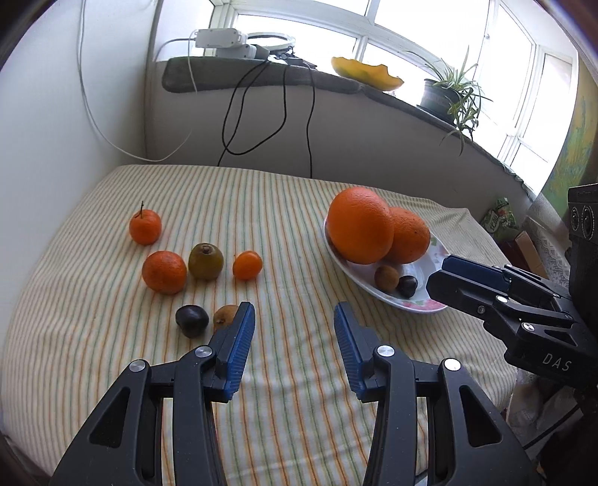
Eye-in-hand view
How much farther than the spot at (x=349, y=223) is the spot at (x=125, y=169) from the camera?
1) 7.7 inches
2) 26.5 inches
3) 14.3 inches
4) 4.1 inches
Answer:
4
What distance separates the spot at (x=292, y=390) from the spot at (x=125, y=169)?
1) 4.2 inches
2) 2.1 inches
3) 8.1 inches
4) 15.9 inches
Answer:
4
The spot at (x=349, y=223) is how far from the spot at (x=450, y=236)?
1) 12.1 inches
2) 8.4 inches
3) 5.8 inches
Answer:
1
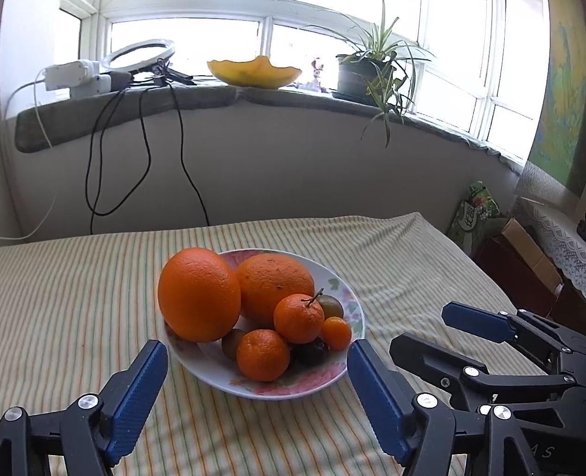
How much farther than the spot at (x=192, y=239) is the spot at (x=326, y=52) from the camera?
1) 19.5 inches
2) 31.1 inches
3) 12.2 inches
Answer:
2
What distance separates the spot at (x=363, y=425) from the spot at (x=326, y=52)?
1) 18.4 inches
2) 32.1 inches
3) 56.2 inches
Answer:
3
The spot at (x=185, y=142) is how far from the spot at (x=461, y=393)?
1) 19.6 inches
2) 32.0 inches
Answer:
1
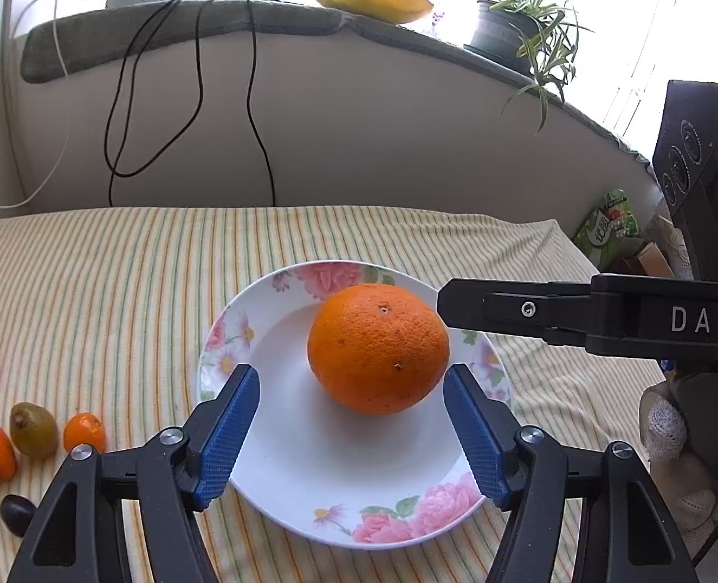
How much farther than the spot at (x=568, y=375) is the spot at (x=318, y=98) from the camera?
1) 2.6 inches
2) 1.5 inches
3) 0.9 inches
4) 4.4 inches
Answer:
4
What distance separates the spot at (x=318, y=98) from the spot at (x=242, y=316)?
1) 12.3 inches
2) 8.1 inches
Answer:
1
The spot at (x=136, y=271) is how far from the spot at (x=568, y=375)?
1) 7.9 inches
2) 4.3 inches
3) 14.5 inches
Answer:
3
